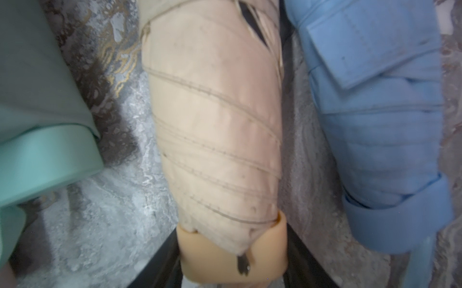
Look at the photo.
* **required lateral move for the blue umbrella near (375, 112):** right
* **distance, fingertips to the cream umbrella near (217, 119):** 7 cm
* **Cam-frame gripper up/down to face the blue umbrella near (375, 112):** up
